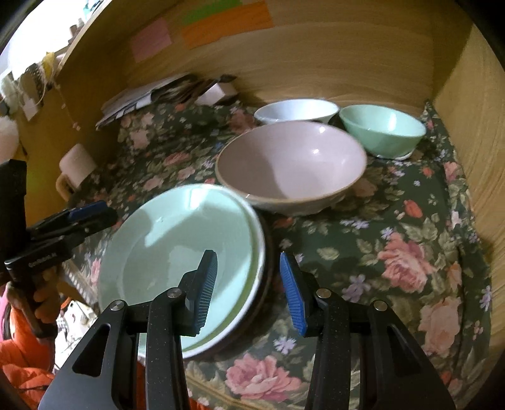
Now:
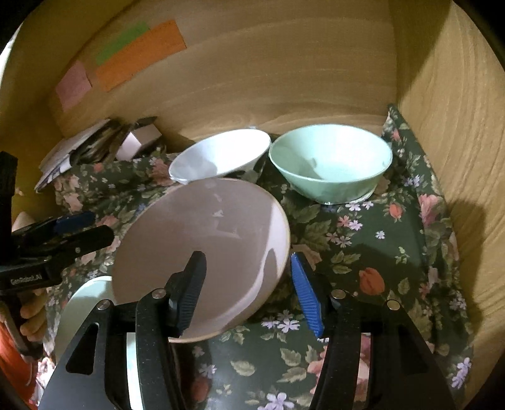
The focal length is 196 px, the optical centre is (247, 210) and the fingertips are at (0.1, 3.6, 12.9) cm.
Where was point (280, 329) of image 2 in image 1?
[354, 226]
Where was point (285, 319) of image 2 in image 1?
[357, 220]
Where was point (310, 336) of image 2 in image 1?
[376, 233]
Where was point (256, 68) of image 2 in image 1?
[329, 54]
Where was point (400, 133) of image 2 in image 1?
[432, 121]
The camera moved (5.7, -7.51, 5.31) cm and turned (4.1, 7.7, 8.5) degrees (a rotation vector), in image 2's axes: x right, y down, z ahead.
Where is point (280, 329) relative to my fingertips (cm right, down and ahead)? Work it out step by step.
Same point in image 1: (354, 226)
Lens distortion: too large to triangulate
Depth by eye ≈ 12.6 cm
Right of the camera ≈ 2.5 cm
Down from the camera ≈ 9.0 cm
From the fingertips = (right, down, depth) − fingertips = (2.5, 9.0, 12.6) − (0.1, 3.6, 12.9) = (2.4, 5.4, -0.3) cm
If I closed now, would that point be between the fingertips? no
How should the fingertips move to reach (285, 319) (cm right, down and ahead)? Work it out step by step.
Same point in image 1: (357, 220)
Lens distortion: too large to triangulate
Depth by eye ≈ 13.1 cm
Right of the camera ≈ 2.9 cm
Down from the camera ≈ 8.4 cm
From the fingertips = (right, down, depth) − fingertips = (2.9, 8.4, 13.1) − (0.1, 3.6, 12.9) = (2.8, 4.8, 0.2) cm
If I closed now, would that point be between the fingertips? no
